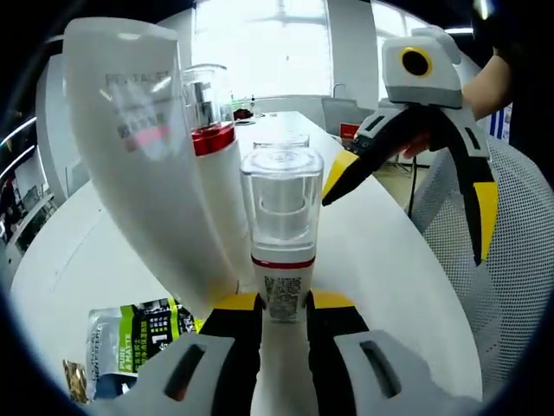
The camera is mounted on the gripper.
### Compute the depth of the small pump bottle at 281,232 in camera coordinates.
6.5 cm

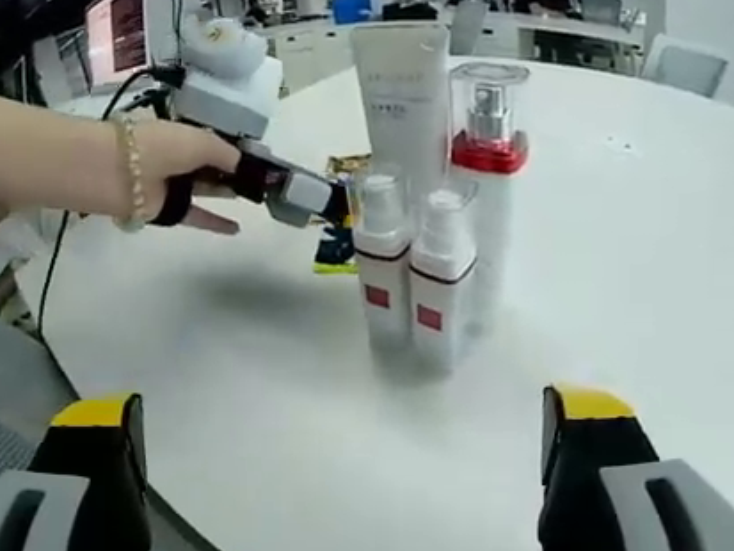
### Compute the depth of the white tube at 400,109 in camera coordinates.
18.8 cm

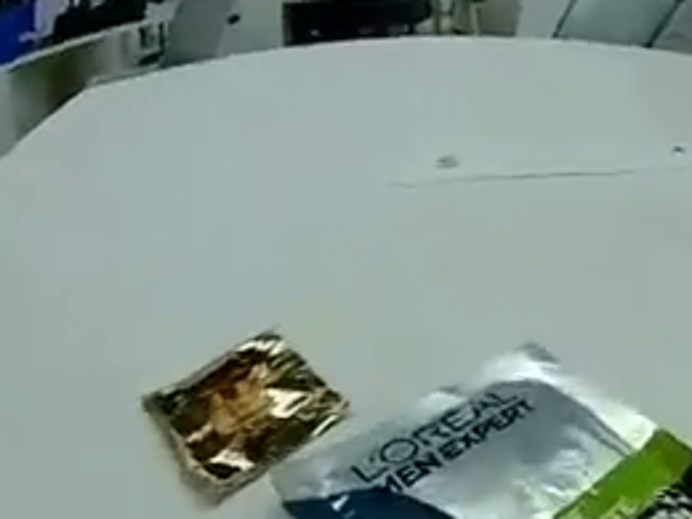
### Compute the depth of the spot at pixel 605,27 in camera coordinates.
103.6 cm

